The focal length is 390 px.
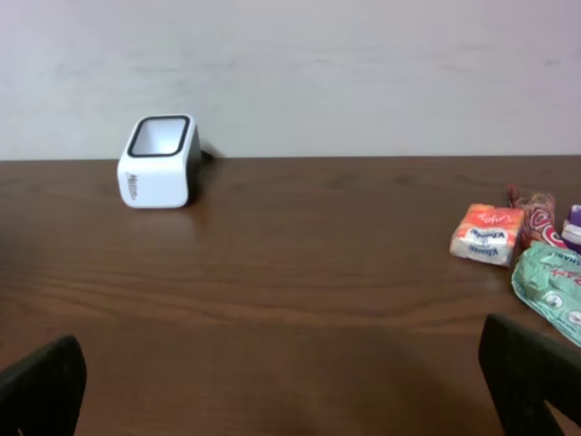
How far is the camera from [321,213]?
474 millimetres

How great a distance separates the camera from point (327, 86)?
1.840ft

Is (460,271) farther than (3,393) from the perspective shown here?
Yes

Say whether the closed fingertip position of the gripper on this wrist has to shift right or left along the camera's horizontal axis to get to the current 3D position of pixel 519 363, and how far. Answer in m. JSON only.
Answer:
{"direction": "right", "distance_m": 0.052}

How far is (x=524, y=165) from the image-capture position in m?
0.57

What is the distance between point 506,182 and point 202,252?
399 mm

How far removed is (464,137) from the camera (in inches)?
22.99

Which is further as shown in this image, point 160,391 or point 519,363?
point 160,391

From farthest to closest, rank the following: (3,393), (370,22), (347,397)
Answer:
(370,22) → (347,397) → (3,393)

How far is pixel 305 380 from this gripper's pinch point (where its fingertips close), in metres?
0.20

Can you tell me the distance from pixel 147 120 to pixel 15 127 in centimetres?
28.7

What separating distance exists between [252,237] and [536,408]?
0.36 metres

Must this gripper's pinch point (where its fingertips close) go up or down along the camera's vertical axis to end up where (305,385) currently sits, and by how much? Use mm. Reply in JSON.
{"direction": "down", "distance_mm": 84}

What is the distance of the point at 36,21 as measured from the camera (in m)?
0.54

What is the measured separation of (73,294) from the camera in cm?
36.2

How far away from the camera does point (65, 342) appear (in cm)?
8.7

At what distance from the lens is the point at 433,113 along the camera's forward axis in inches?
22.40

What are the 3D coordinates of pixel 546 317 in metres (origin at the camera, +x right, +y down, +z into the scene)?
(0.199, 0.078, 0.315)

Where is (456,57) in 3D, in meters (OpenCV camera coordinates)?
(0.220, -0.213, 0.529)

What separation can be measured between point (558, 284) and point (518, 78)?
34.4 centimetres

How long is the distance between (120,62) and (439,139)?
485mm

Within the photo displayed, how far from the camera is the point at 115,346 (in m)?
0.31

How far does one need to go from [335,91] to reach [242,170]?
0.18m

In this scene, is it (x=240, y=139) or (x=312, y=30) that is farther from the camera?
(x=240, y=139)

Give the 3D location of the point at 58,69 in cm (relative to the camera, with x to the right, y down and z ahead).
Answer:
(-35.4, -22.7, 57.7)

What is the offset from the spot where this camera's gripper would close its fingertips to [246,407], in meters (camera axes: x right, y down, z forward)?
(-0.025, 0.093, 0.169)

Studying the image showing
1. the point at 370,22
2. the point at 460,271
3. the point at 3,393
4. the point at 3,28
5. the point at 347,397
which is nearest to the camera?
the point at 3,393
